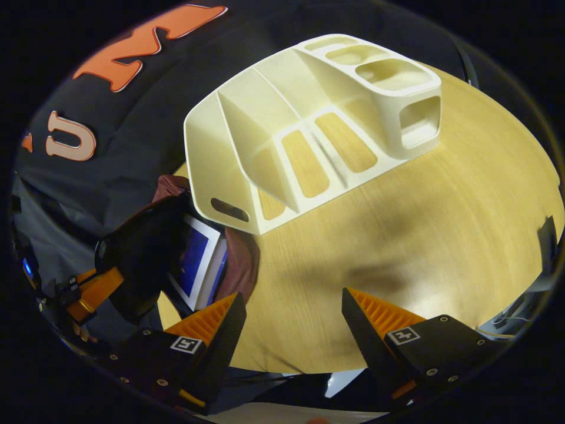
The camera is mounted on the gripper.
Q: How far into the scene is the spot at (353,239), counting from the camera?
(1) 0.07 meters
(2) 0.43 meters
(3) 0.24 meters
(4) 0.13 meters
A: 3
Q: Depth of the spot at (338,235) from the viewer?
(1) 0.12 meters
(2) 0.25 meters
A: 2
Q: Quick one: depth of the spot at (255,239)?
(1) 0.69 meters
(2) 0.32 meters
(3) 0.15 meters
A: 2
